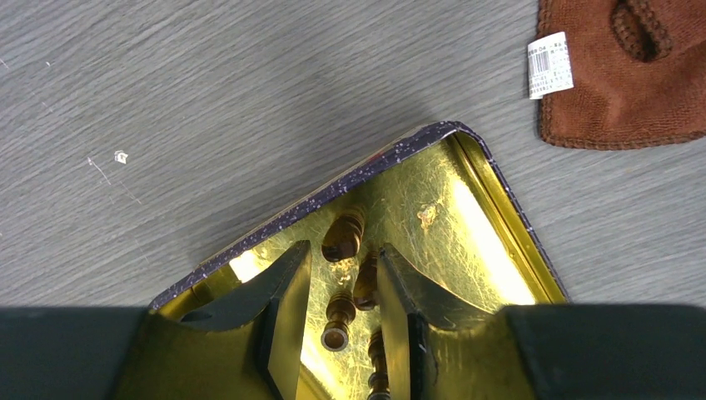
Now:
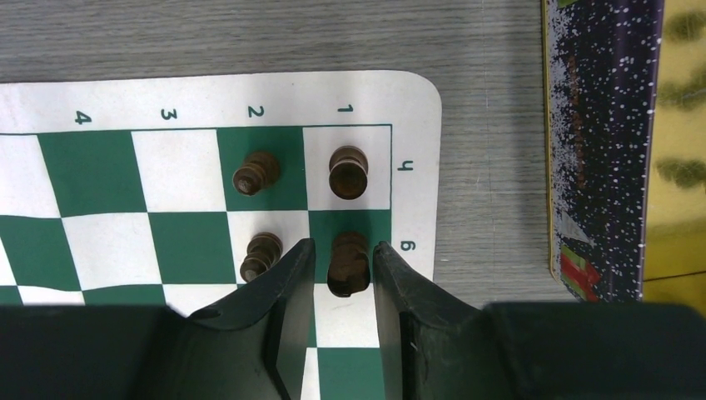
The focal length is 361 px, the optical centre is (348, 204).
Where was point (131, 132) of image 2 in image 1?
out of view
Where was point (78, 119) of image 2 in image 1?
out of view
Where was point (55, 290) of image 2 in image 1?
out of view
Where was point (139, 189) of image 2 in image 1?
out of view
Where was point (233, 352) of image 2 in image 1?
on the gripper
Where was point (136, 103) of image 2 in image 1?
out of view
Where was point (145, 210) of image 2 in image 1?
out of view
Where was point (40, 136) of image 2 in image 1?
out of view
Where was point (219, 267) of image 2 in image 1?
out of view
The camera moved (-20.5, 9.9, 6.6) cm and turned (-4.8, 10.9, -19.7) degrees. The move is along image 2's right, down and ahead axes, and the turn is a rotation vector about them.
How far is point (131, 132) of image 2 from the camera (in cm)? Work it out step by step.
Match in image 1: out of view, so can't triangulate
Estimated depth ~ 15.3 cm
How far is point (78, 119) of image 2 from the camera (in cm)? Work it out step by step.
Match in image 1: out of view, so can't triangulate
Estimated depth ~ 15.1 cm
